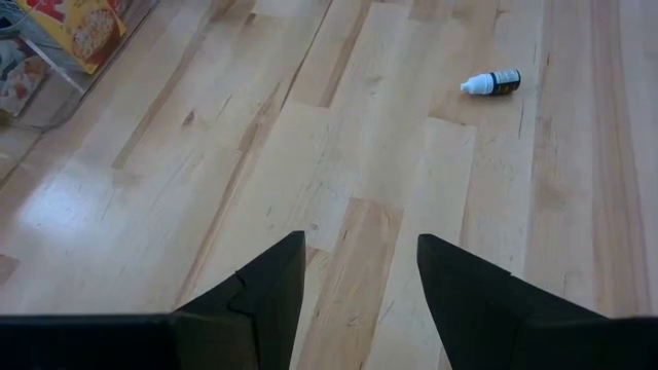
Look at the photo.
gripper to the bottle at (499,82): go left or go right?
right
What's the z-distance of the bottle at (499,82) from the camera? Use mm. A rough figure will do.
284
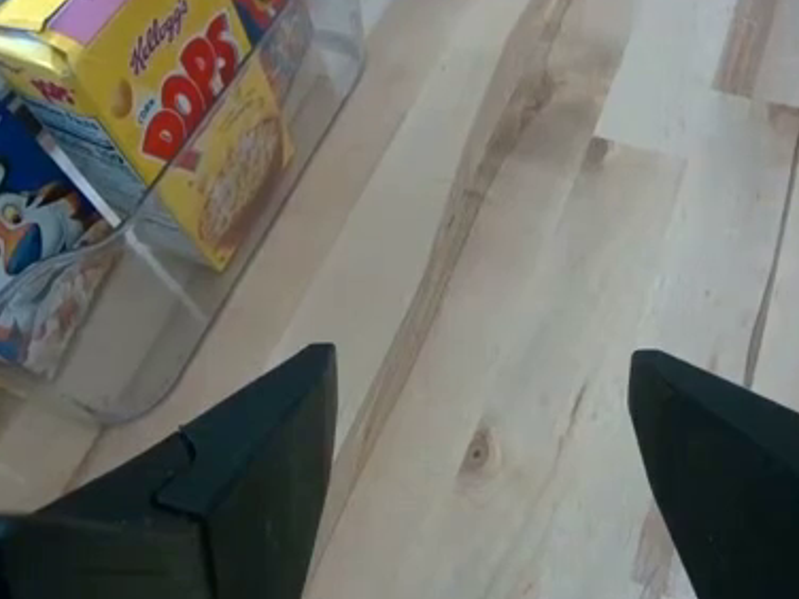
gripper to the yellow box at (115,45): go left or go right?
left
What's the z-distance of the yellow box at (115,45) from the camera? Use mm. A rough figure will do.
211
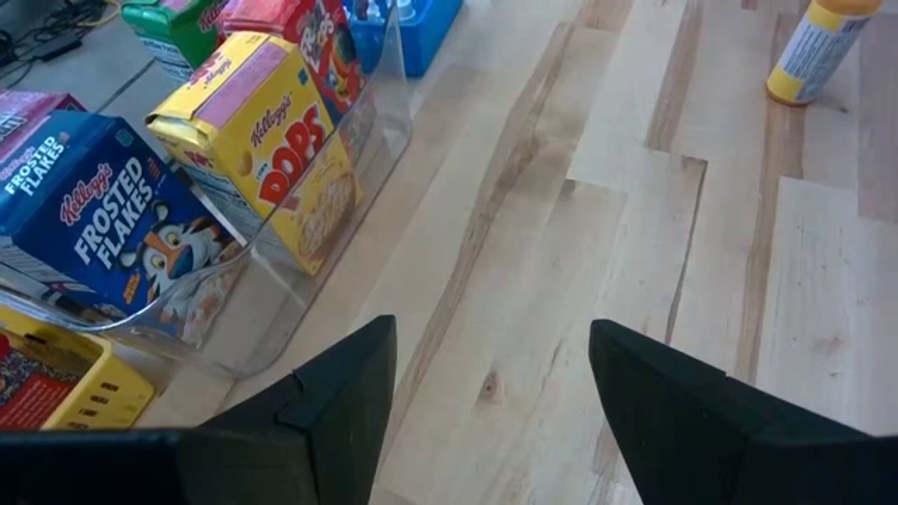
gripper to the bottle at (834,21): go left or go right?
right
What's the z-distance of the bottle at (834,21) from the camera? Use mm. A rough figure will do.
276
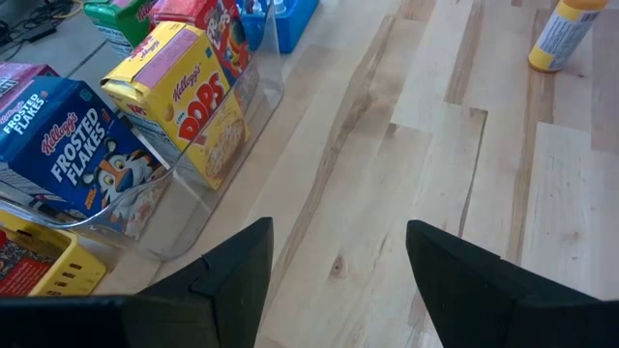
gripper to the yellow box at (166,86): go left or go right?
left
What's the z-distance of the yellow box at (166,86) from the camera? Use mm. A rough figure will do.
207
